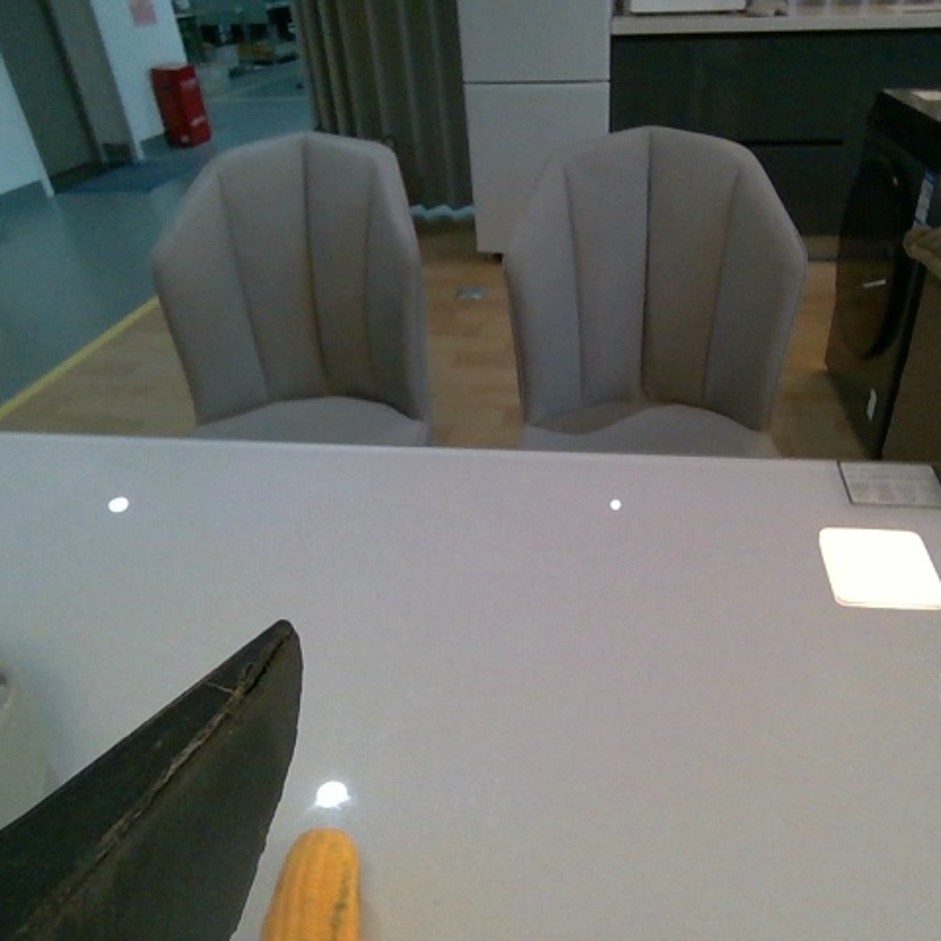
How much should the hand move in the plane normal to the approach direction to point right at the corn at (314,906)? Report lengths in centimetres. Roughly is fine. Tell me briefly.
I'd say 12 cm left and 29 cm down.
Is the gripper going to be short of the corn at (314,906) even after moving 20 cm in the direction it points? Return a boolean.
False
